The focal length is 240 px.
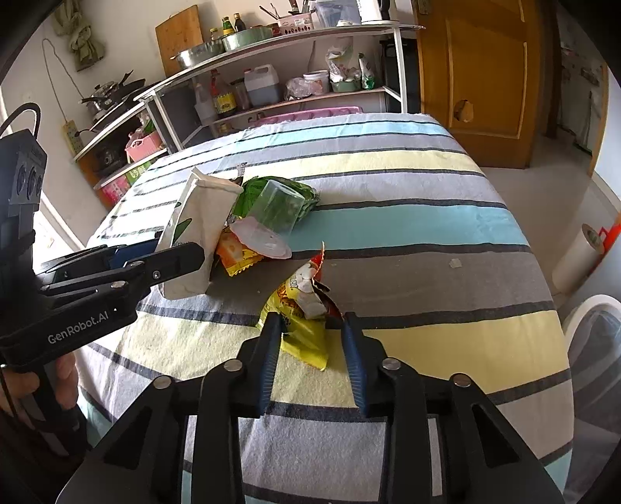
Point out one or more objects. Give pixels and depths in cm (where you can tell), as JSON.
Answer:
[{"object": "clear cup", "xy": [271, 221]}, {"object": "green packet", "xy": [305, 191], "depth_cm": 17.5}, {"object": "yellow snack packet", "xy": [302, 345], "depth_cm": 11.1}, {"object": "wooden door", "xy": [484, 78]}, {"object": "metal shelf rack", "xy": [310, 99], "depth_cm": 95.2}, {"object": "orange packet", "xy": [236, 254], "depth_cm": 14.6}]

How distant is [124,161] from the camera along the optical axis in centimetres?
93.5

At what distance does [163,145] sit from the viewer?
84.9 cm

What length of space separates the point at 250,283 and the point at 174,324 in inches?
2.63

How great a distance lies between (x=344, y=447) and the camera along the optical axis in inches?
3.41

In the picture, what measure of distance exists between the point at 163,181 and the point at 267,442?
40.3 centimetres

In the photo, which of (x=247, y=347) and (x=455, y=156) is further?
(x=455, y=156)

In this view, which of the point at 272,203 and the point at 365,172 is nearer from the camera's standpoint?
the point at 272,203

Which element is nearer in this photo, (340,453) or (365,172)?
(340,453)

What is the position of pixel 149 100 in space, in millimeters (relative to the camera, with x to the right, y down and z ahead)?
(-668, -674, 662)

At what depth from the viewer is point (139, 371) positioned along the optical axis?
0.129 m

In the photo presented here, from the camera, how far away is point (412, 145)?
24.3cm

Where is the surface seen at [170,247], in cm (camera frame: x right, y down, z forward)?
(-8.8, -0.9, 13.4)

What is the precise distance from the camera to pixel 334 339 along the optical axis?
125 millimetres

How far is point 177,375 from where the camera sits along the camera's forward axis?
12.5 cm

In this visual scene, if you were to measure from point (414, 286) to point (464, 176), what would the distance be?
146 mm

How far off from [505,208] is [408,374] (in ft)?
0.613

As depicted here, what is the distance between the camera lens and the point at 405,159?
0.223 meters
